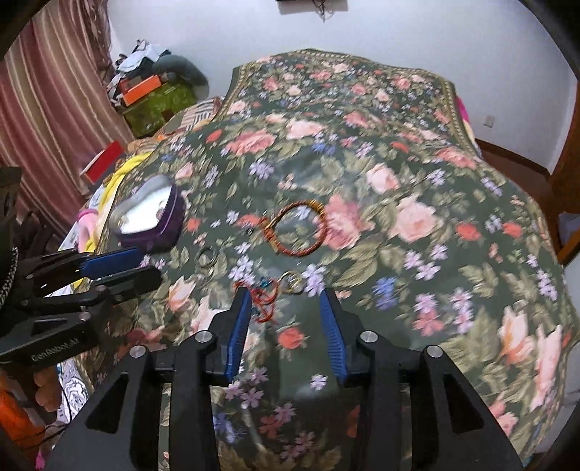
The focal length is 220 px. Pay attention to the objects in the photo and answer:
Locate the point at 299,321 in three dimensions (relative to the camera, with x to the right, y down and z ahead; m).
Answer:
(0.012, 0.060, 0.156)

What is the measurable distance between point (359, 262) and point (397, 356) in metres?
0.104

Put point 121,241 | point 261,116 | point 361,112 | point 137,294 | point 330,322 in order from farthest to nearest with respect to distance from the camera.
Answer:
point 361,112 → point 261,116 → point 121,241 → point 137,294 → point 330,322

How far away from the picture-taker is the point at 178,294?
7.24 inches

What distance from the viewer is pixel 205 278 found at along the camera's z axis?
0.191 meters

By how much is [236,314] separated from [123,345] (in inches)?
6.10

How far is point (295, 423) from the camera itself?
0.100m

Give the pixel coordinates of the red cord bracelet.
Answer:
(261,298)

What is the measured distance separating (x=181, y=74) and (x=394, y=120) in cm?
155.6

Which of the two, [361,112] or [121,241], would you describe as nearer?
[121,241]

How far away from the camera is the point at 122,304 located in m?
0.177

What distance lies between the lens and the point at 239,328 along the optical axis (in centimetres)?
8.5

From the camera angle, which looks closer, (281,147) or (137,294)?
(137,294)

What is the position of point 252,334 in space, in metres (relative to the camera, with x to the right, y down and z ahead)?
(-0.023, 0.071, 0.157)

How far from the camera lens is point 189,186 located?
0.897ft

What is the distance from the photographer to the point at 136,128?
1349 millimetres

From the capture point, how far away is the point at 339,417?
93mm

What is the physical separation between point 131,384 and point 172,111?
1462 mm
